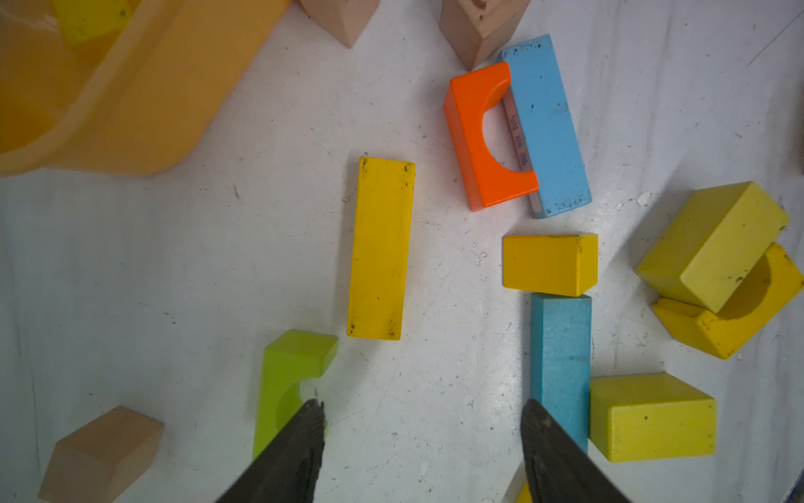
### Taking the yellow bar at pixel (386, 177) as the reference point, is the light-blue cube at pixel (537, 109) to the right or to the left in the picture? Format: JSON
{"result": "right"}

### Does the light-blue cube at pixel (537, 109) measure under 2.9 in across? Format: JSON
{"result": true}

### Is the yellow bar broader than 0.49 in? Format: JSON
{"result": true}

